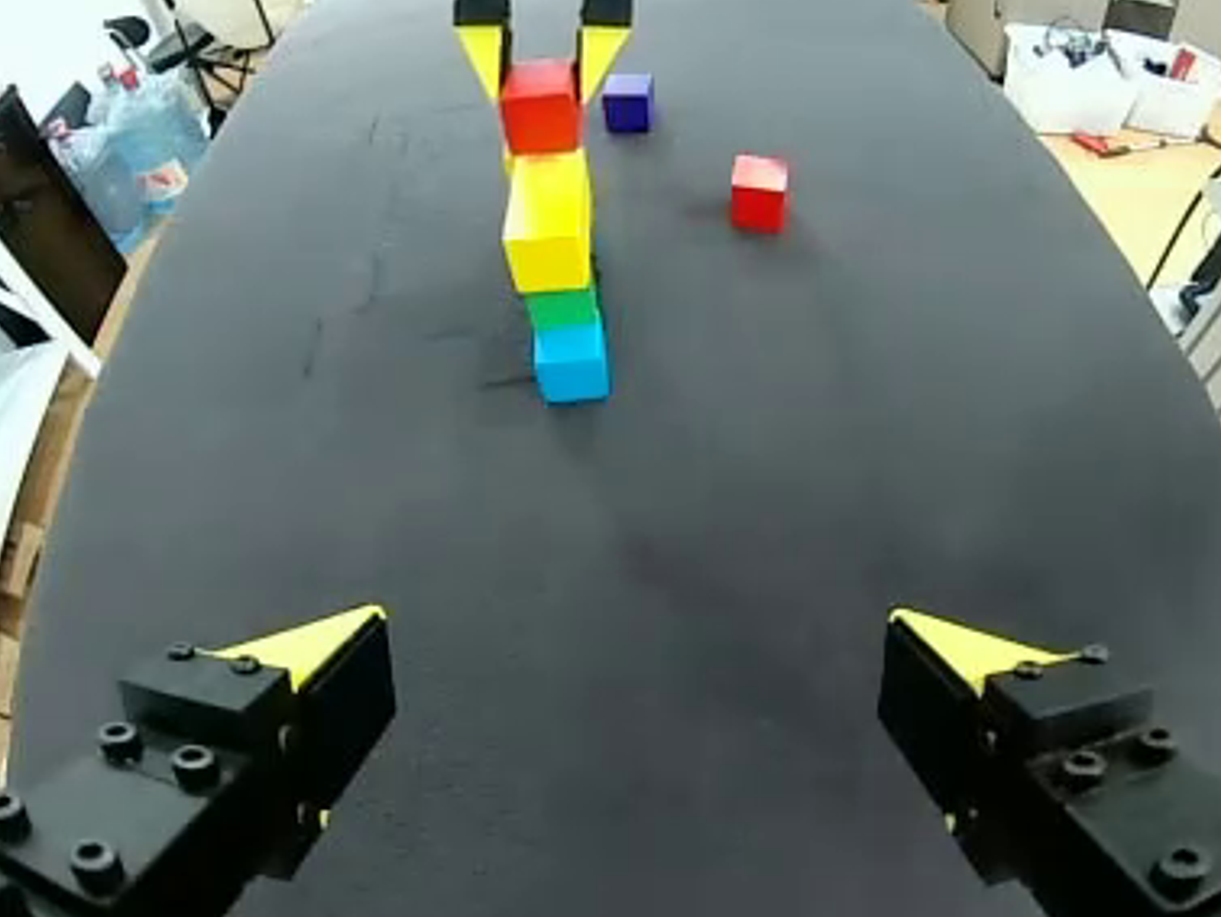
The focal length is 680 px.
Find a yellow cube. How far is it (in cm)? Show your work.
Pixel: (548, 225)
Opposite edges: (506, 221), (591, 221)
Apparent size = 591 - 506 = 85 px
Physical size: about 3.4 cm
Distance = focal length * physical size / apparent size = 680 * 3.4 / 85 = 27.2 cm
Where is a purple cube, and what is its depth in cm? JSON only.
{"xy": [626, 95], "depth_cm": 42.7}
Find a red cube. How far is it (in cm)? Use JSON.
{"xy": [542, 98], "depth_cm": 26.4}
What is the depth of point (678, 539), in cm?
27.9
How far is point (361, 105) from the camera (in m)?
0.52
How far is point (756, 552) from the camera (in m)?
0.27
